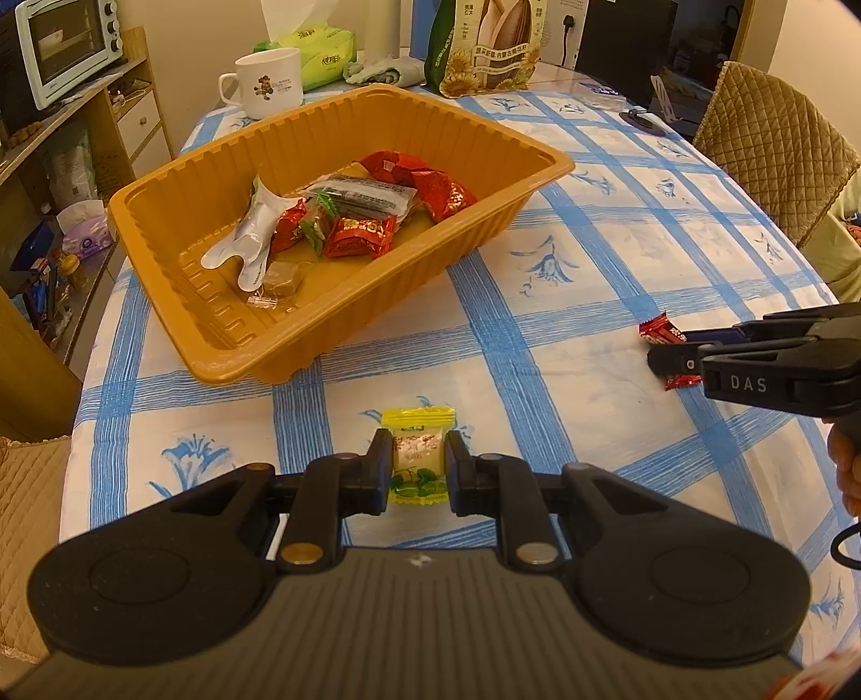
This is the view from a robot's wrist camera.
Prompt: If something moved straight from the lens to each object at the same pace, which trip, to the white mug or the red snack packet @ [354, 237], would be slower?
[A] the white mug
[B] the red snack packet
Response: [A]

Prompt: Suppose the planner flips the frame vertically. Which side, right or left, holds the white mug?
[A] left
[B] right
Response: [A]

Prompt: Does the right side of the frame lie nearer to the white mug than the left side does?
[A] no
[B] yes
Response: [A]

